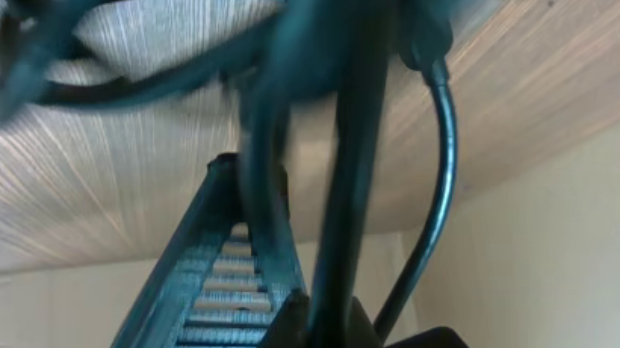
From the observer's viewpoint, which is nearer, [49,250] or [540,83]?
[540,83]

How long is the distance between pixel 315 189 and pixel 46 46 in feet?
1.178

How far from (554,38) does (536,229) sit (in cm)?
38.4

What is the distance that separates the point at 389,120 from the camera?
39.0 centimetres

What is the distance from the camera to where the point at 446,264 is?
845 mm

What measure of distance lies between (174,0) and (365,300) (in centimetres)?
81.1

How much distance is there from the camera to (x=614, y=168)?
0.489m

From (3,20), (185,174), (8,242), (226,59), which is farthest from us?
(8,242)

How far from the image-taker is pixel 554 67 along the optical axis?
33.3 cm

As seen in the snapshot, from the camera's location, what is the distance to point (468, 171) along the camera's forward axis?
1.926 feet

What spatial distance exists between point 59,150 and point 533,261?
557 millimetres

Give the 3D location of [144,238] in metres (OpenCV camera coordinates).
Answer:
(-0.233, 0.090, 0.706)

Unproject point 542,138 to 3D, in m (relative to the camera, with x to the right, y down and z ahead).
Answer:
(0.239, -0.037, 0.494)

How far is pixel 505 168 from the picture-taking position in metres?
0.593

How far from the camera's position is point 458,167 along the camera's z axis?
0.558 metres

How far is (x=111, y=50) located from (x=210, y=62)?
0.167ft

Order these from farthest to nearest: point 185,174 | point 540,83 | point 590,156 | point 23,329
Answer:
point 23,329, point 590,156, point 185,174, point 540,83

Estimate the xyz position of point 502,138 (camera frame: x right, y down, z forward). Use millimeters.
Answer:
(191, -35, 478)

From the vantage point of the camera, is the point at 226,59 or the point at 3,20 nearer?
the point at 3,20

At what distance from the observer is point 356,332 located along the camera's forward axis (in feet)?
0.251

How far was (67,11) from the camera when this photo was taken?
0.692 feet

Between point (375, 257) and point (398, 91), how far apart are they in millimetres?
664

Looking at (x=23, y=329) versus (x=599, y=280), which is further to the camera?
(x=23, y=329)
